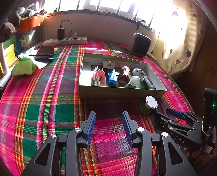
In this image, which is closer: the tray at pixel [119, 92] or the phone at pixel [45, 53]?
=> the tray
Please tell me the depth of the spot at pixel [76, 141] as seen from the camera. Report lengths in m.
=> 0.062 meters
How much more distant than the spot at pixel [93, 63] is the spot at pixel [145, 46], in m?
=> 0.128 meters
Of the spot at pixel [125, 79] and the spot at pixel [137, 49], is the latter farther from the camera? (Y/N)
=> Y
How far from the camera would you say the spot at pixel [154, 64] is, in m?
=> 0.435 meters
